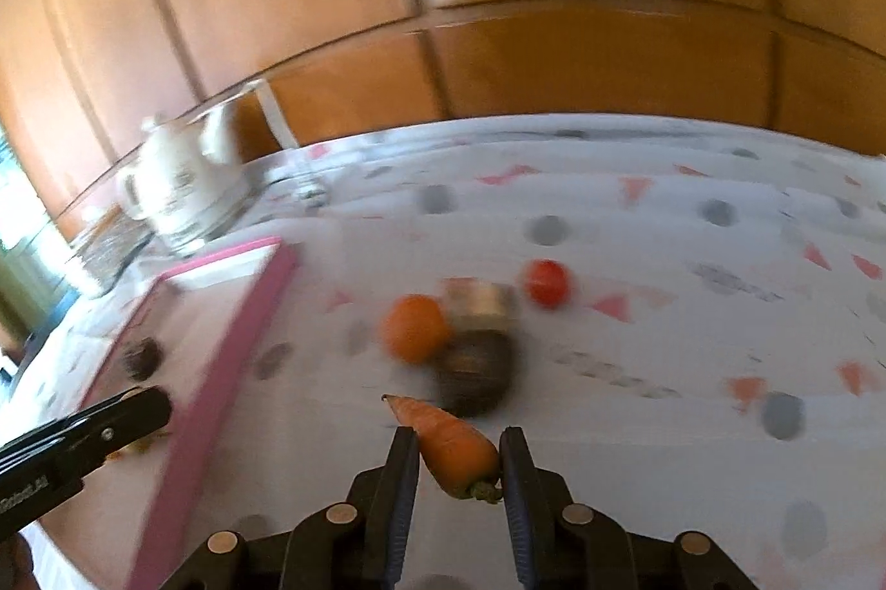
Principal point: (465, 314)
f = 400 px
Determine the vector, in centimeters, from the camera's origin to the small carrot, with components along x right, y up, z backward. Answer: (-0.2, -3.2, -11.5)
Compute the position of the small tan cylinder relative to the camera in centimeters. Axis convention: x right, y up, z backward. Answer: (1.3, 1.6, -21.0)
